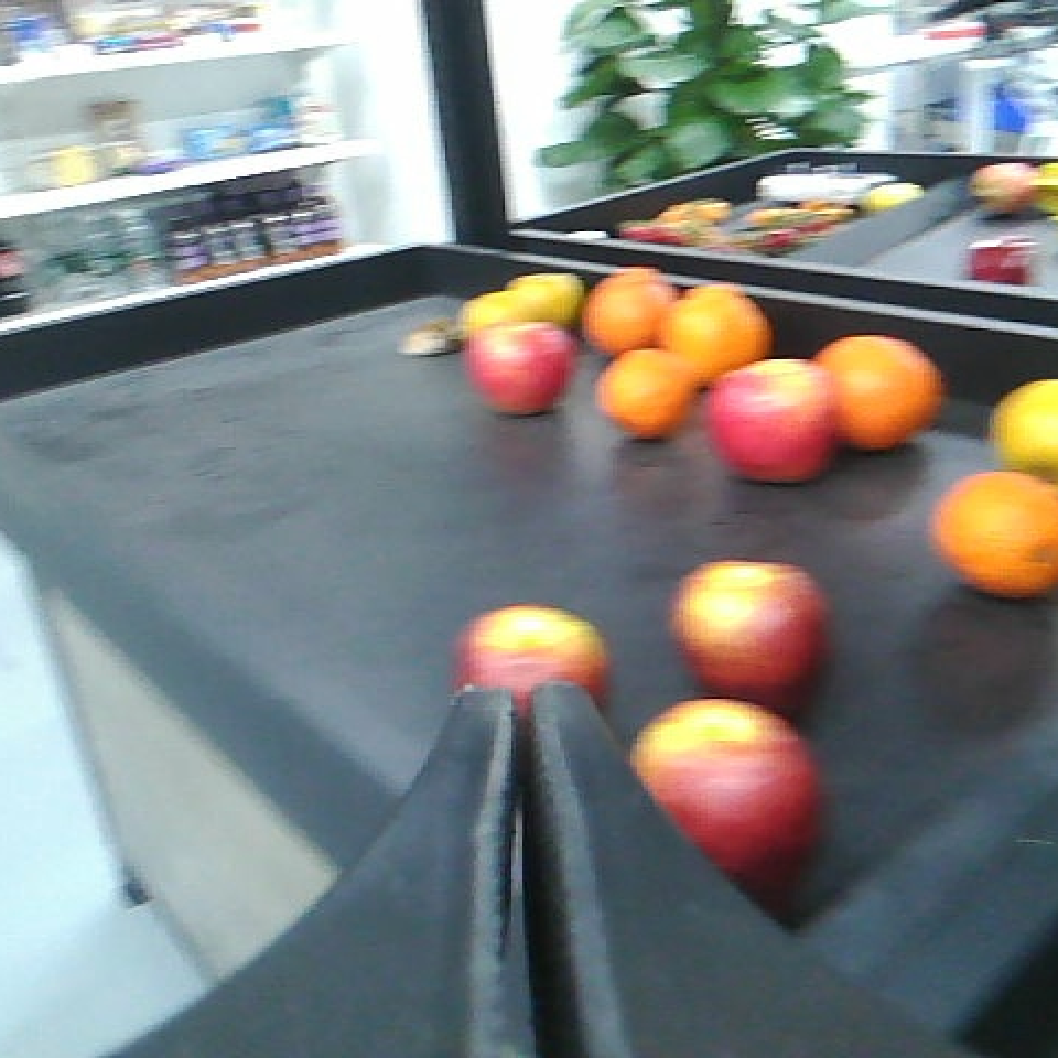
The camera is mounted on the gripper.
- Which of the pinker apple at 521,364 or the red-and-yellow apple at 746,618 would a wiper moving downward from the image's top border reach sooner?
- The pinker apple.
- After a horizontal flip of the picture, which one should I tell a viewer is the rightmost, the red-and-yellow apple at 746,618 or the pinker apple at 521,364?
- The pinker apple.
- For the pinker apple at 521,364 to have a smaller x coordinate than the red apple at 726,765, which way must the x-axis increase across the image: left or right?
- Right.
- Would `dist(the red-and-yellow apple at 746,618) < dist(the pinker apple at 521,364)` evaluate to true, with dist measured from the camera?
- Yes.
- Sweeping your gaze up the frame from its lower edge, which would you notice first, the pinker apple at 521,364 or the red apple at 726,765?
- The red apple.
